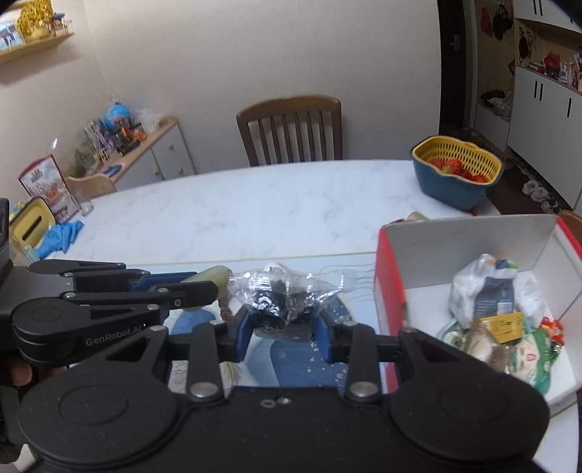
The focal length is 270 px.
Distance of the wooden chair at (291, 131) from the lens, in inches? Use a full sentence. The wooden chair at (291, 131) sits 46.2 inches from the camera.
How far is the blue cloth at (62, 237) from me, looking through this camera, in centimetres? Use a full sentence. From where the picture was taken, the blue cloth at (62, 237) is about 55.9 centimetres away.
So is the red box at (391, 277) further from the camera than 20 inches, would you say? Nope.
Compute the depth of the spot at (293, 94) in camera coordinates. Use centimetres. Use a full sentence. The spot at (293, 94) appears at a camera distance of 108.8 centimetres.
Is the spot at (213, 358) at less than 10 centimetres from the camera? Yep.
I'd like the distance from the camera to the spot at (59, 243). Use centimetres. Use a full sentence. The spot at (59, 243) is at a depth of 55.5 centimetres.
